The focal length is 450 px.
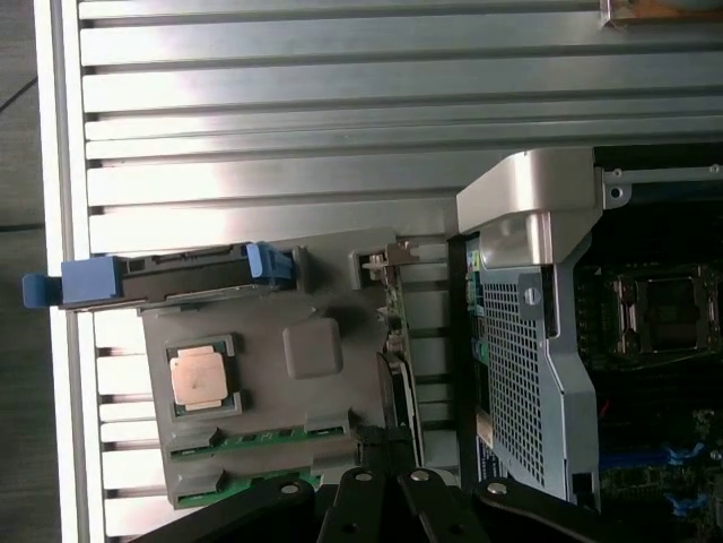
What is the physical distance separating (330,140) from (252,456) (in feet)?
0.898

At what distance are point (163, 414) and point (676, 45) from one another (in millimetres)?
550

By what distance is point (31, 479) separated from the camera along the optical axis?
1202 millimetres

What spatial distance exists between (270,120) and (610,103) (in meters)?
0.301

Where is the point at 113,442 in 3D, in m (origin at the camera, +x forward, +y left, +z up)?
(0.376, 0.211, -0.142)

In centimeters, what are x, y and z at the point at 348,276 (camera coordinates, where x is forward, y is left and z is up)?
(37.3, 1.0, 0.0)

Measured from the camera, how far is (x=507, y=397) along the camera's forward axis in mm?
291

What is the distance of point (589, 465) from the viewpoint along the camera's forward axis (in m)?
0.213

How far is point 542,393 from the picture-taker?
9.20 inches

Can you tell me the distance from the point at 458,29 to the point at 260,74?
178 mm

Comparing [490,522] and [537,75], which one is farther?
[537,75]

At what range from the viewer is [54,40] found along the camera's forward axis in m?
0.376

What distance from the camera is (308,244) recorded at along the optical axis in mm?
373

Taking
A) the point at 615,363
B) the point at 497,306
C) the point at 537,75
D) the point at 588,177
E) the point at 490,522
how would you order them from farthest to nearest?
the point at 537,75
the point at 615,363
the point at 497,306
the point at 588,177
the point at 490,522

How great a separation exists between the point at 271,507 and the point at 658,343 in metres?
0.379

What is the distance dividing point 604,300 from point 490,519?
12.76 inches

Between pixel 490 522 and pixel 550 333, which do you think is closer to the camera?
pixel 490 522

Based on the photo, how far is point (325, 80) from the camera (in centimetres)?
38.5

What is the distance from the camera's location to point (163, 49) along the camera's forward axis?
38.1 cm

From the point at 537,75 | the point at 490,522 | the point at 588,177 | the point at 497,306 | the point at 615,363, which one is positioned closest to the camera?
the point at 490,522

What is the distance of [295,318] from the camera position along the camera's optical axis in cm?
37.1

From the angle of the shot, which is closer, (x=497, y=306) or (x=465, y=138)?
(x=497, y=306)

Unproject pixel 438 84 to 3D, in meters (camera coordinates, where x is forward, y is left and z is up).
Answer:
(0.388, -0.069, 0.168)
